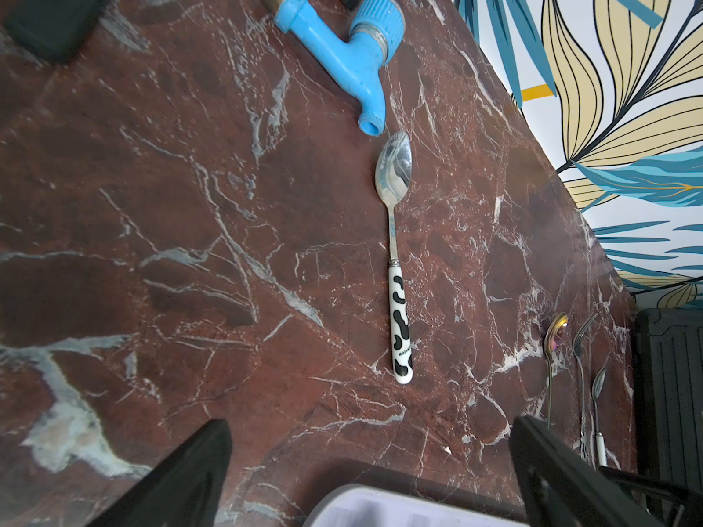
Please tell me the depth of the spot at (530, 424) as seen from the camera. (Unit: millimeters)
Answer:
84
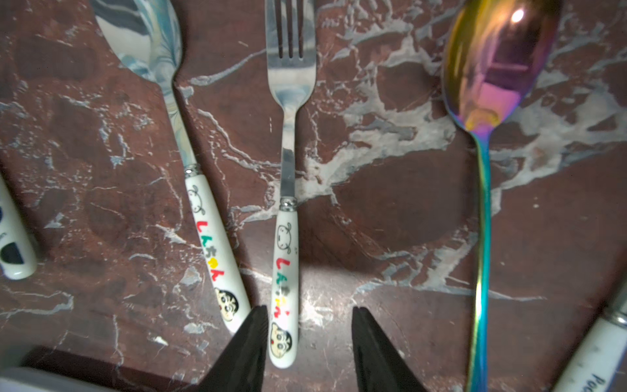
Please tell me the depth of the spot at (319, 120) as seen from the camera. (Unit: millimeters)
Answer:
108
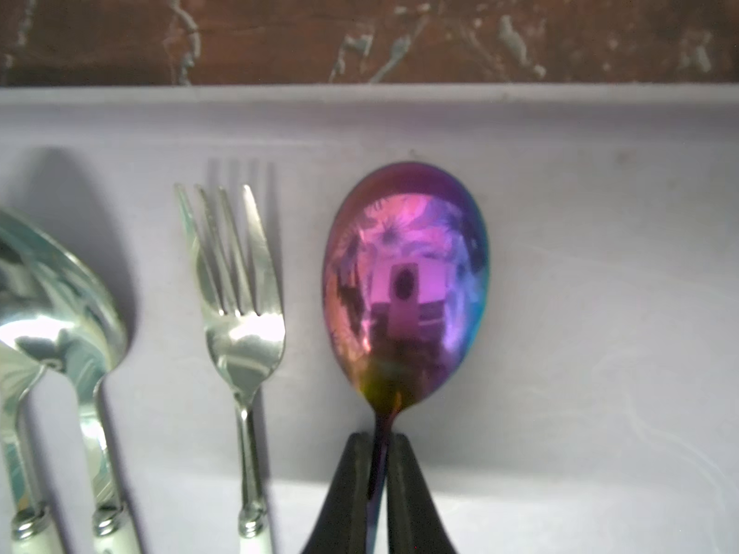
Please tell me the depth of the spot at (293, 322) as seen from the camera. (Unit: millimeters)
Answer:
90
